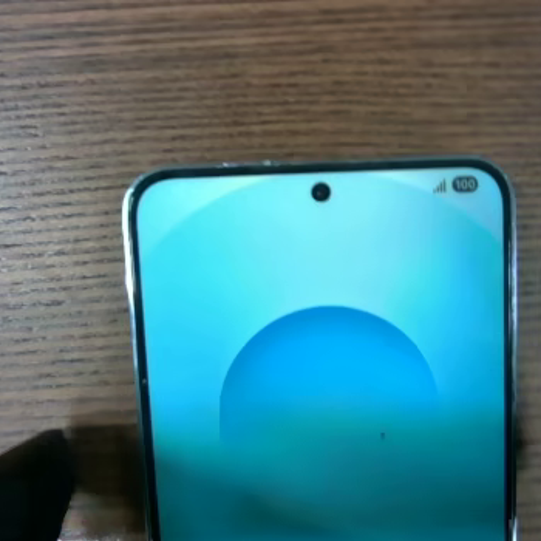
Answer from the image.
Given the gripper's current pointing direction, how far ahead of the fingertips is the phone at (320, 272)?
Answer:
around 18 millimeters
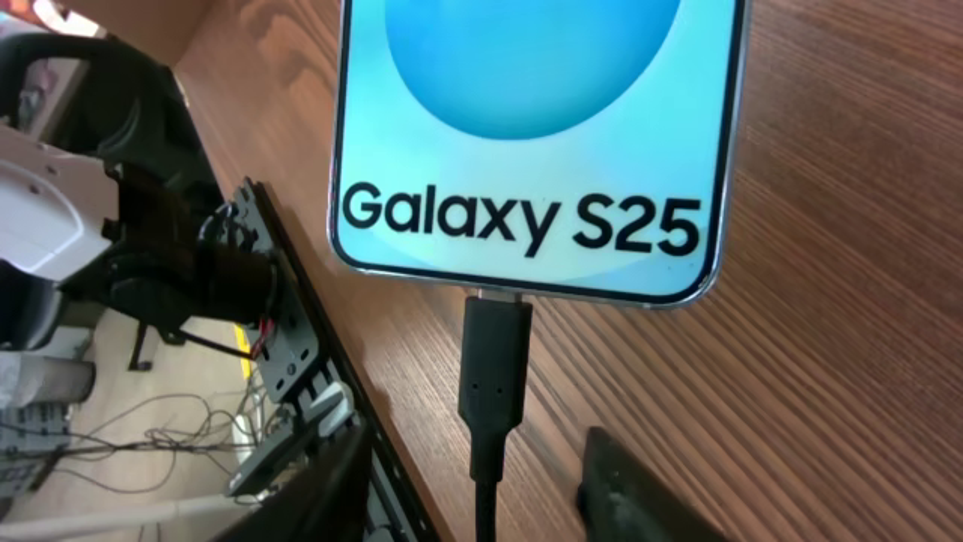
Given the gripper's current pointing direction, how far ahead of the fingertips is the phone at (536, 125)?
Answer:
around 11 millimeters
